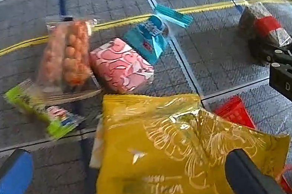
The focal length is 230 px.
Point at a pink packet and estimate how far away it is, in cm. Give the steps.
Location: (120, 64)
Edges: (105, 82), (136, 51)
Size in the image = sqrt((136 - 105)^2 + (82 - 51)^2) = 44 px
Real size: about 3.6 cm
Depth = focal length * real size / size in the image = 230 * 3.6 / 44 = 18.8 cm
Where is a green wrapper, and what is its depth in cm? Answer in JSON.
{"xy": [42, 109], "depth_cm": 16.9}
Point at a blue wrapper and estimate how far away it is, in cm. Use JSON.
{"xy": [149, 37], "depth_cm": 20.1}
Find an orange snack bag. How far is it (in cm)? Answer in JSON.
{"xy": [69, 55], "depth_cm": 19.0}
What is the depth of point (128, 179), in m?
0.118
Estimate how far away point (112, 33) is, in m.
0.228
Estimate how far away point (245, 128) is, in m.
0.145
